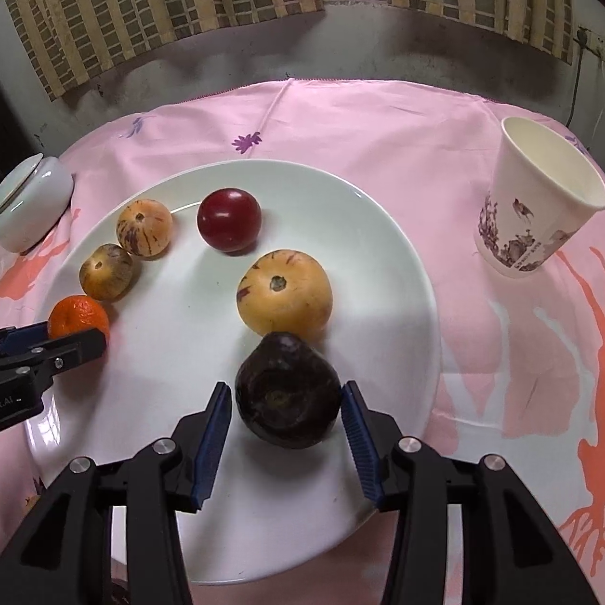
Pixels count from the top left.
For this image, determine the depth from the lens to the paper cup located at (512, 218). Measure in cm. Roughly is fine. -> The estimated depth of the paper cup located at (512, 218) from the camera is 12 centimeters.
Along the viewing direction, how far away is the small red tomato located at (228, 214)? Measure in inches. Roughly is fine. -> The small red tomato located at (228, 214) is at a depth of 6 inches.
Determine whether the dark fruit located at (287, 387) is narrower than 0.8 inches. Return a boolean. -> False
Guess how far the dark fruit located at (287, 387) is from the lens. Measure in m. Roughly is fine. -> The dark fruit located at (287, 387) is at a depth of 0.11 meters.
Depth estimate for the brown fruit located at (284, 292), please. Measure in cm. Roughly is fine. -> The range from the camera to the brown fruit located at (284, 292) is 13 centimeters.
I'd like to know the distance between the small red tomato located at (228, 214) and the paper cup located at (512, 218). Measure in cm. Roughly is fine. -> The distance of the small red tomato located at (228, 214) from the paper cup located at (512, 218) is about 16 centimeters.
